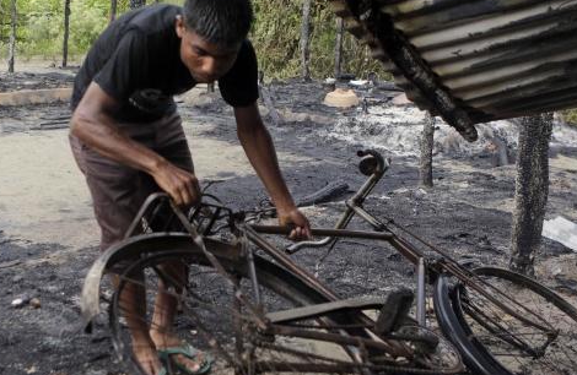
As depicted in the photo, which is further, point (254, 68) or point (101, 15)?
point (101, 15)

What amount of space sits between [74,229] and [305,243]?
3.44 m

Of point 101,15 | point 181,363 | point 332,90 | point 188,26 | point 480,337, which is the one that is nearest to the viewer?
point 188,26

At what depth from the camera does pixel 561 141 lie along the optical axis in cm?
1173

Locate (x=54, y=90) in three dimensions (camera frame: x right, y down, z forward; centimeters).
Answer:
(-430, -180, 1353)

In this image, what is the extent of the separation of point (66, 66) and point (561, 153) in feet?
39.5

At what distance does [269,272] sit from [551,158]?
27.6 ft

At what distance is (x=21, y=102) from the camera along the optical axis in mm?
12937

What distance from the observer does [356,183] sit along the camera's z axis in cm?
830

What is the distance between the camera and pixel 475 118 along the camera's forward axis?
133 inches

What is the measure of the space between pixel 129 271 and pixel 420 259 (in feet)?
4.32

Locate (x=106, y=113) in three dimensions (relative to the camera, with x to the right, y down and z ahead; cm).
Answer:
(-67, -27, 273)

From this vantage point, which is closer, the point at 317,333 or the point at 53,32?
the point at 317,333

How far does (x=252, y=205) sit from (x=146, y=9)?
408 centimetres

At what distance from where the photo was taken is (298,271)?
3.01m

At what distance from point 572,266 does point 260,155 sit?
9.94ft

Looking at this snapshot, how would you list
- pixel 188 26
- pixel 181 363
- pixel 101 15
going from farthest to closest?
pixel 101 15 > pixel 181 363 > pixel 188 26

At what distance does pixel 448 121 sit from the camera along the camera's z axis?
345 centimetres

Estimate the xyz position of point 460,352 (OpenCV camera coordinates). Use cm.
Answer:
(67, 65, 305)

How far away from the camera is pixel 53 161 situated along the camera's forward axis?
8.80 metres

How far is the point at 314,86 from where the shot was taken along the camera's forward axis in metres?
15.1

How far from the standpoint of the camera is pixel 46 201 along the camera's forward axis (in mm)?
6996
